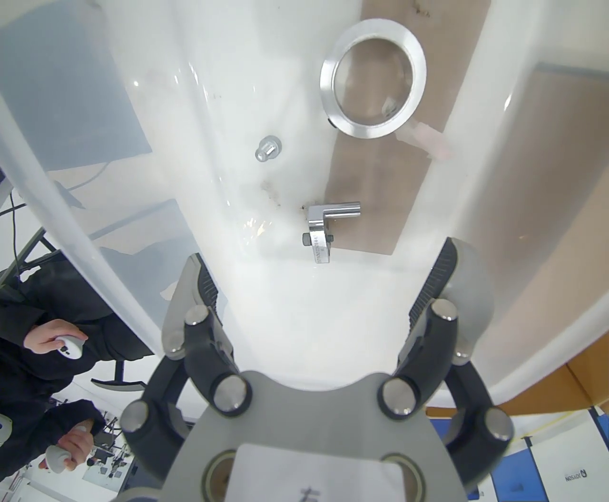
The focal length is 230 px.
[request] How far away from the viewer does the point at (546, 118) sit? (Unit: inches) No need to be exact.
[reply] 4
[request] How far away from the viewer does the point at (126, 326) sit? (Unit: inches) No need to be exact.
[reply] 28
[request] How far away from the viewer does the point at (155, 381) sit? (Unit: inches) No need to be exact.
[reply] 3
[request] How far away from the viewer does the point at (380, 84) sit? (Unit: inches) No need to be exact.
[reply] 5
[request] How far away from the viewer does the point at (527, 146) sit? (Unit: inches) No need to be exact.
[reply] 5
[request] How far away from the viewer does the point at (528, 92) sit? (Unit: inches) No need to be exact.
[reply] 4
